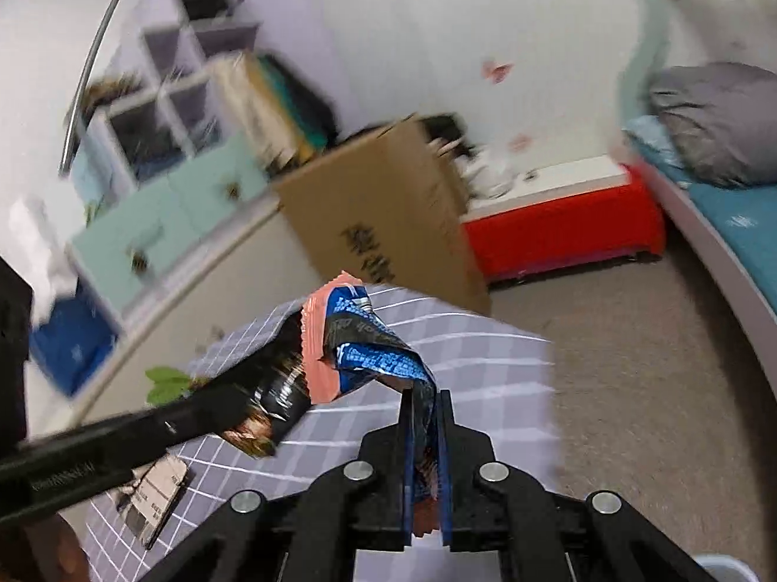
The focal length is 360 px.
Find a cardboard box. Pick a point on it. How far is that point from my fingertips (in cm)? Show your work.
Where the fingertips would meet: at (429, 411), depth: about 12.9 cm
Cardboard box: at (372, 209), depth: about 103.6 cm
Forward = object depth - fingertip depth = 103.6 - 12.9 = 90.7 cm
Right of the fingertips: about -15.8 cm
Down from the fingertips: about -33.7 cm
Total distance = sqrt(forward^2 + right^2 + down^2) = sqrt(90.7^2 + (-15.8)^2 + (-33.7)^2) = 98.0 cm
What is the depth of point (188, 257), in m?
0.874
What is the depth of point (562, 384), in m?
1.050
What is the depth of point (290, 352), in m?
0.158
